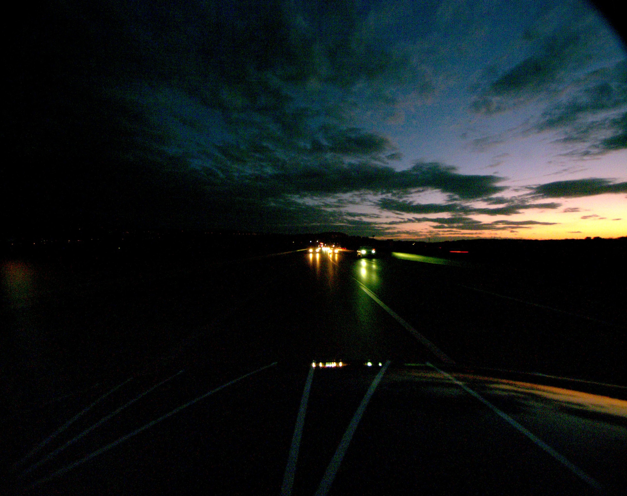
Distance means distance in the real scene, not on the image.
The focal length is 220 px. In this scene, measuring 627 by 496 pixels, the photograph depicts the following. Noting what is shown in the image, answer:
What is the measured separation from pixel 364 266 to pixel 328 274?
519 cm

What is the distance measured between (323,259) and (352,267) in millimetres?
10468

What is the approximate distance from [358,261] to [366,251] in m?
11.2

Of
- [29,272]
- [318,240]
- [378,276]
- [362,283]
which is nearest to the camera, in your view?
[362,283]

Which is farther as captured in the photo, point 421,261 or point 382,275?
point 421,261

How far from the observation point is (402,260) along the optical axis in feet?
75.6

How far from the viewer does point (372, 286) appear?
9140 millimetres

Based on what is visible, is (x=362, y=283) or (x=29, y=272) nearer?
(x=362, y=283)

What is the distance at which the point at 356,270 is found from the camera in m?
14.8

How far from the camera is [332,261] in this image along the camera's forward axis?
24014 millimetres

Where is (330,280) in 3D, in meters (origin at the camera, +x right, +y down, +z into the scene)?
(0.80, 1.51, 11.17)

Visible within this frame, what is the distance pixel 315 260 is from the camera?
1054 inches

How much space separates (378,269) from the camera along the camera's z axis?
15.5 meters

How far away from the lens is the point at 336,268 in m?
16.4

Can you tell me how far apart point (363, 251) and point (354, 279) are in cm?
2287

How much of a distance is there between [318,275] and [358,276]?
242 centimetres

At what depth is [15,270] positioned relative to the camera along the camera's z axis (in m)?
23.7

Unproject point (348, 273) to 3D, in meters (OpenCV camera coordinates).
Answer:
(2.11, 1.40, 13.64)

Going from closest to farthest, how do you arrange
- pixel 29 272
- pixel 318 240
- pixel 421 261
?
pixel 421 261 → pixel 29 272 → pixel 318 240

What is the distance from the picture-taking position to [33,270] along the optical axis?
77.9 ft

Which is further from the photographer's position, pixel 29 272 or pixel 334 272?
pixel 29 272

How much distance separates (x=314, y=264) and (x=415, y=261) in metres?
9.94

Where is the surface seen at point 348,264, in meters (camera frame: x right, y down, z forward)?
(3.12, 1.27, 20.56)
